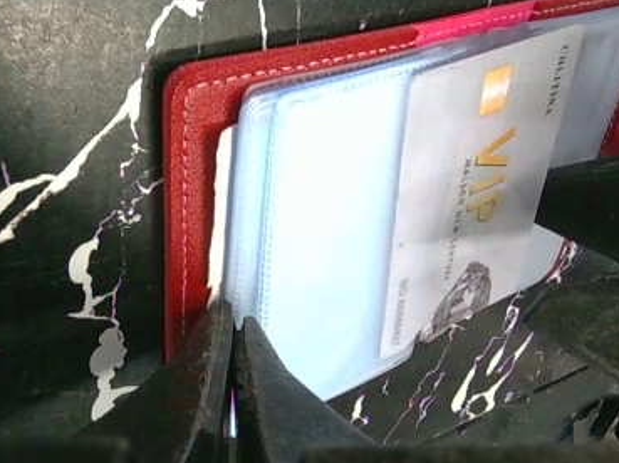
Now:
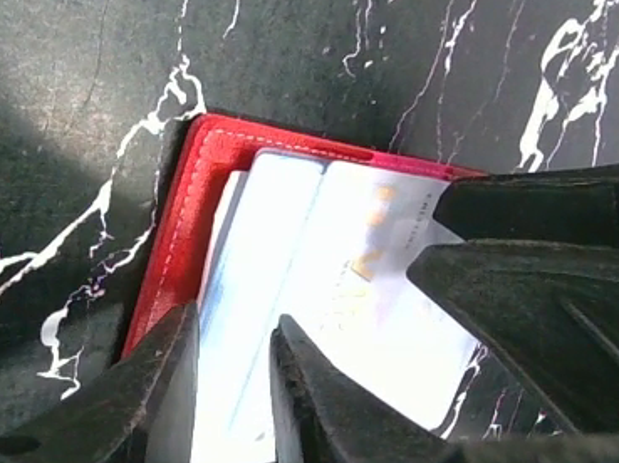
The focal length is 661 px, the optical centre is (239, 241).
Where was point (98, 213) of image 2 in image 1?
[126, 122]
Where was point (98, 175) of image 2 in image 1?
[124, 73]
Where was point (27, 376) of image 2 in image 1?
[57, 318]
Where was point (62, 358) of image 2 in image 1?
[97, 295]
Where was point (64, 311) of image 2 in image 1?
[94, 241]
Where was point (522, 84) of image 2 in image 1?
out of view
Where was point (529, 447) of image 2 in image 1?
on the gripper
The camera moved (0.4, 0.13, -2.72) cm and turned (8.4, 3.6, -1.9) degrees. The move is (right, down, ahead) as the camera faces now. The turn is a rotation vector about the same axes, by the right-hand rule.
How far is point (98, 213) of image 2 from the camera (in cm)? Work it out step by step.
In image 1: (126, 122)
Lens distortion: small
With the camera's turn undone = (126, 122) rotated by (-8.4, -3.6, 1.9) degrees = (87, 215)
Parallax in x = 87 - 98 = -11 px
Pixels from centre = 87 - 239 = -152 px
Depth = (focal length × move right - pixels from centre × move ahead) / parallax = (661 × 0.4 - (-152) × (-2.72)) / (-11) = (264.4 - 413.44) / (-11) = -149.04 / (-11) = 13.5 cm
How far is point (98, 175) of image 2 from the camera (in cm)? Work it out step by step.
In image 1: (124, 73)
Lens distortion: small
With the camera's turn undone = (124, 73) rotated by (-8.4, -3.6, 1.9) degrees = (88, 167)
Parallax in x = 88 - 98 = -10 px
Pixels from centre = 88 - 239 = -151 px
Depth = (focal length × move right - pixels from centre × move ahead) / parallax = (661 × 0.4 - (-151) × (-2.72)) / (-10) = (264.4 - 410.72) / (-10) = -146.32 / (-10) = 14.6 cm
